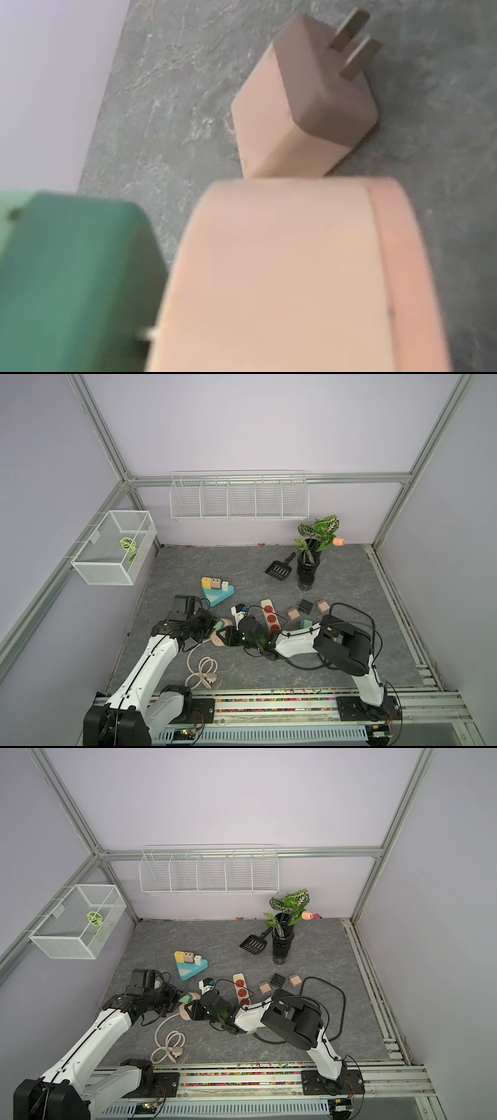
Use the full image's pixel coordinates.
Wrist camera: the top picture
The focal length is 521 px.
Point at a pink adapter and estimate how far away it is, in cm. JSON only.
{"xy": [307, 98], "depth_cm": 14.0}
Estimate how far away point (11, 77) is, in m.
0.417
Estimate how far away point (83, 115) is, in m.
0.449
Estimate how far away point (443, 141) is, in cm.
13.7
